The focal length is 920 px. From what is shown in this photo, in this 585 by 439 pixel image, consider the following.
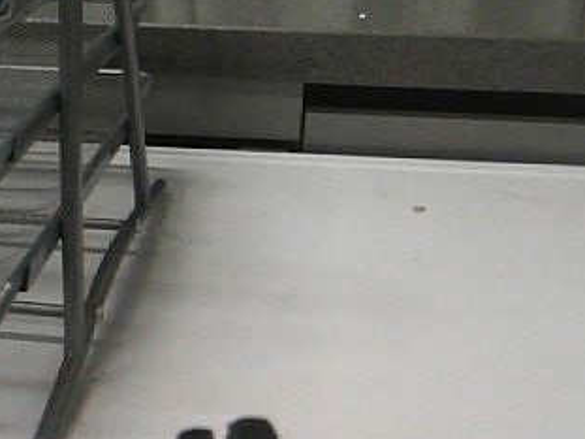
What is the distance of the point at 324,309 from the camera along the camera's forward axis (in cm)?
50.4

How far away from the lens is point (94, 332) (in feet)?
1.547

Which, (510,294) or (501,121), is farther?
(501,121)

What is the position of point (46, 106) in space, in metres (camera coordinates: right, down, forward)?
(-0.106, -0.049, 0.393)

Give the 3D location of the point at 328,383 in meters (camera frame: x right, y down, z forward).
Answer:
(0.017, 0.078, 0.444)

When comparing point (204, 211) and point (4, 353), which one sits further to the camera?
point (204, 211)

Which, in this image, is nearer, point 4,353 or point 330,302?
point 4,353

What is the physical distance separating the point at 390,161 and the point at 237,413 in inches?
12.51

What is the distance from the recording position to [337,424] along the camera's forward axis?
0.416 metres

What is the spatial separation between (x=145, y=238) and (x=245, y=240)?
6.2 cm

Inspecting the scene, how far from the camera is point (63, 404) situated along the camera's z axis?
404 mm

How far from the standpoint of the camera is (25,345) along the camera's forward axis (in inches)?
18.01

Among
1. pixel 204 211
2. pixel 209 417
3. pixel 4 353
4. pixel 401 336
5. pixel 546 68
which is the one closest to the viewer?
pixel 209 417

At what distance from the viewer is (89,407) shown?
16.36 inches

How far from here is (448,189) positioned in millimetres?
651

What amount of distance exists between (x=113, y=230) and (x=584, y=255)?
0.926 feet

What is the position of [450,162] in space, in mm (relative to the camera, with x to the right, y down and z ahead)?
(115, -41, 693)

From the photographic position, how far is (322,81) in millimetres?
677

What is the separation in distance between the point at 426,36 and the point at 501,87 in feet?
0.212

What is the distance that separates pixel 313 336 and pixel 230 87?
26.5 centimetres

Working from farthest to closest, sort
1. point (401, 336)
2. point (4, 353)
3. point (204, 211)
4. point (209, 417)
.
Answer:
point (204, 211), point (401, 336), point (4, 353), point (209, 417)

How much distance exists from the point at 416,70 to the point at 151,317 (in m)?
0.289

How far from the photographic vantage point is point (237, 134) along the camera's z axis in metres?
0.703
